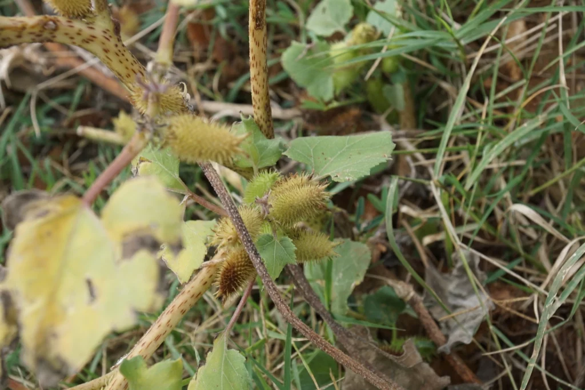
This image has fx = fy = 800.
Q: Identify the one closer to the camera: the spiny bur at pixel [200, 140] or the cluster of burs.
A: The spiny bur.
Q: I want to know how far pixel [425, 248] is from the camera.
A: 0.367 m.
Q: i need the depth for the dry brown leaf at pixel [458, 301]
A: 0.339 m.
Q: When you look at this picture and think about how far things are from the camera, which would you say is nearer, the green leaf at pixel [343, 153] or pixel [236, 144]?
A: Pixel [236, 144].
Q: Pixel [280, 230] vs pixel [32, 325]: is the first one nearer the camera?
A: No.
